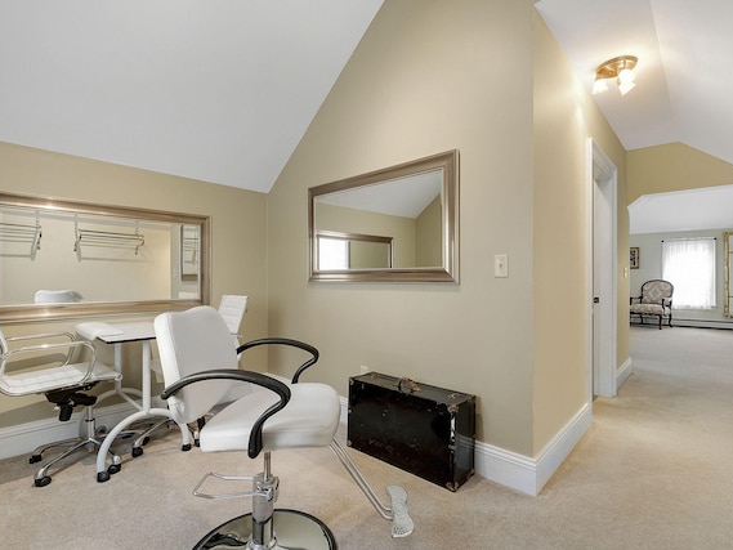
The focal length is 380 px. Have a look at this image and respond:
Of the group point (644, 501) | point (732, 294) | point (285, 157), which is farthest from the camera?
point (732, 294)

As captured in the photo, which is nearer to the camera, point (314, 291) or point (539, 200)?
point (539, 200)

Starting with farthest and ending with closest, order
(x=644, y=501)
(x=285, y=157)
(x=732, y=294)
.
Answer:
(x=732, y=294) → (x=285, y=157) → (x=644, y=501)

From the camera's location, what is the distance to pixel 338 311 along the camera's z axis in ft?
9.60

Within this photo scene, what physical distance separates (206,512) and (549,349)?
1928 millimetres

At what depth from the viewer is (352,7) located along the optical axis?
2.60 metres

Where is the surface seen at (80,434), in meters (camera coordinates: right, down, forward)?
(-1.92, 1.07, 2.51)

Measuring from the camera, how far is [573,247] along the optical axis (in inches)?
97.7

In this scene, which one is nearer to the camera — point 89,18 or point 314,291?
point 89,18

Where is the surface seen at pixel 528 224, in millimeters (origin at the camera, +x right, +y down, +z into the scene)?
(826, -256, 1937)

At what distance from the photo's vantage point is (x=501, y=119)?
2.03 metres

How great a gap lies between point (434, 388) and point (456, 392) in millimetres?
131

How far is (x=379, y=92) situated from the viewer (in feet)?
8.69

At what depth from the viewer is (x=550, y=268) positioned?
84.2 inches

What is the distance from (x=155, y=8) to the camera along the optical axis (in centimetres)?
209

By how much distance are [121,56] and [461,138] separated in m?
2.05

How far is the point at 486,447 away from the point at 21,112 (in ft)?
10.8

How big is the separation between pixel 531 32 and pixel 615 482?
7.81 feet

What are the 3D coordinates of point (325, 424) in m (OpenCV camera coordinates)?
(-0.15, 0.55, 1.38)

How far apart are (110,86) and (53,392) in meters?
1.82

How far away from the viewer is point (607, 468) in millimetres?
2170

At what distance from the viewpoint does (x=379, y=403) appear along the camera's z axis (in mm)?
2259

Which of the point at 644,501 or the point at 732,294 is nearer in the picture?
the point at 644,501
